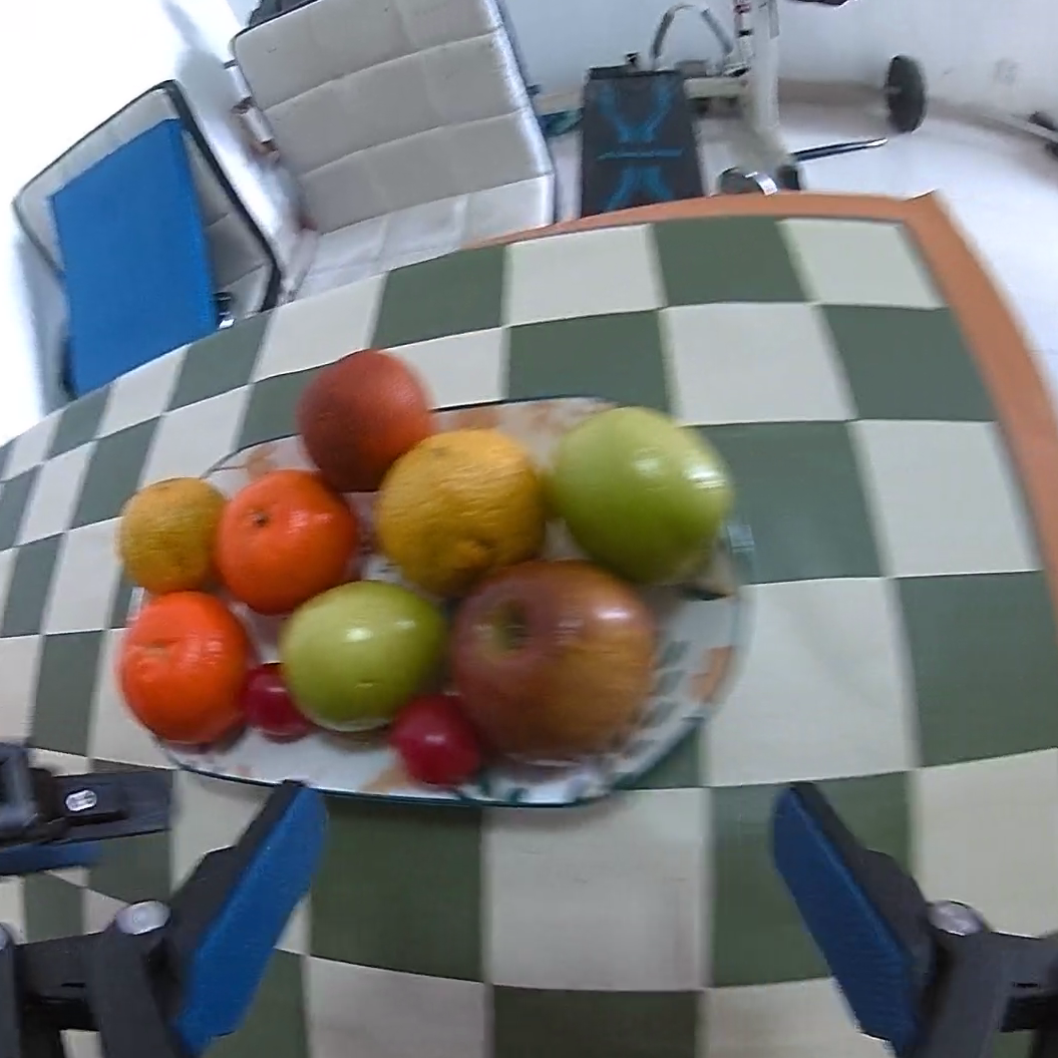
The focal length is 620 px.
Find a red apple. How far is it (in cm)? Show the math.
Position in the image: (553, 656)
Edge pixels: (449, 661), (657, 661)
Size in the image = 657 − 449 = 208 px
True size ≈ 6.0 cm
Distance from the camera = focal length × true size ÷ size in the image = 620 × 6.0 ÷ 208 = 17.9 cm
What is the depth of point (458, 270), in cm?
31.0
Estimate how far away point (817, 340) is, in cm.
25.0
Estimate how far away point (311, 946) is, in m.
0.215
